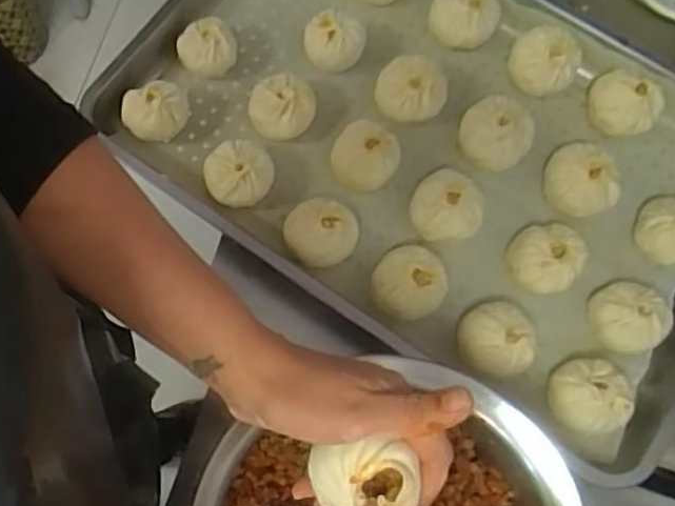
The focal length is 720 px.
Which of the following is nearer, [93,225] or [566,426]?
[93,225]

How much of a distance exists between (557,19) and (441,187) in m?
0.228

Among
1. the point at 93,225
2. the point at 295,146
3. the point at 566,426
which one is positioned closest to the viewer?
the point at 93,225

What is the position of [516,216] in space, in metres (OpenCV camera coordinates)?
(0.169, -0.035, 0.730)

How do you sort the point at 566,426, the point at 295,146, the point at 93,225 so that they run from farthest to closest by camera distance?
the point at 295,146, the point at 566,426, the point at 93,225

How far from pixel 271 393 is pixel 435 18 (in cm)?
51.6

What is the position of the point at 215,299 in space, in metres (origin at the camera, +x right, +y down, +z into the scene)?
(-0.065, 0.025, 0.378)

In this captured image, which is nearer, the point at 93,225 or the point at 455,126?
the point at 93,225

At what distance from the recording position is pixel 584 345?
2.246ft

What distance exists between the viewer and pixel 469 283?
69.8 cm

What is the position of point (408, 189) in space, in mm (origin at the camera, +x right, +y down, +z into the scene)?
(66, -61, 724)

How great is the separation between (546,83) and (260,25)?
29.1cm

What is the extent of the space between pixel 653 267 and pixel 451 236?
198mm

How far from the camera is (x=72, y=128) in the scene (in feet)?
1.262

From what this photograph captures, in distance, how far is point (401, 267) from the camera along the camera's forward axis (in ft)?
2.115

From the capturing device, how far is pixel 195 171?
69.6 cm

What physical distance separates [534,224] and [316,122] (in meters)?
0.232

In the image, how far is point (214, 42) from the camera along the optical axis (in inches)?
27.75

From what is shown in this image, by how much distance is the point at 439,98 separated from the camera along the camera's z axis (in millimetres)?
726

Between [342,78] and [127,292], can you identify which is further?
[342,78]

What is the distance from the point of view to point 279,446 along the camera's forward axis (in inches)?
21.04

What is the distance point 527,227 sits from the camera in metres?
0.691

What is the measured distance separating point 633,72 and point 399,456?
518mm
